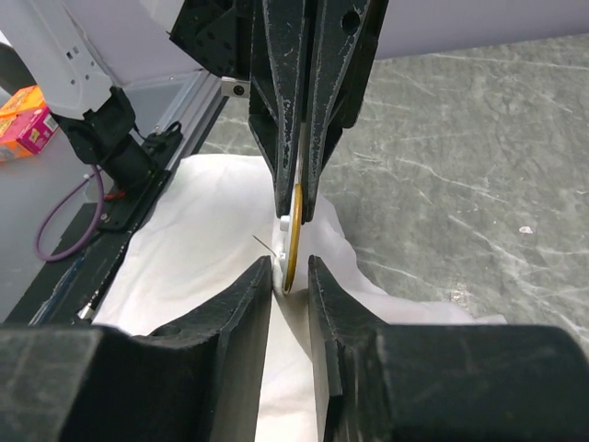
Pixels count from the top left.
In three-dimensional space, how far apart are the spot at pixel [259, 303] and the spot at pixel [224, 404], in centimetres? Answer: roughly 3.4 centimetres
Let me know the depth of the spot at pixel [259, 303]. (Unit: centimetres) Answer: Around 9.5 centimetres.
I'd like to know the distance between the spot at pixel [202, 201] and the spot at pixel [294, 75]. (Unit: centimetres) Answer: Somewhere around 36.6 centimetres.
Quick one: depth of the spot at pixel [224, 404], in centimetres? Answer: Close to 6.3 centimetres.
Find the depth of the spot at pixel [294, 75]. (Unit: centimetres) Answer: Approximately 14.4 centimetres.
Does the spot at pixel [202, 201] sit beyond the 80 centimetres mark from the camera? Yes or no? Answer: no
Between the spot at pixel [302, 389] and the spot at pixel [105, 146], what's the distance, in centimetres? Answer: I get 37.8 centimetres.
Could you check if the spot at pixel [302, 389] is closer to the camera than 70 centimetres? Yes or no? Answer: yes
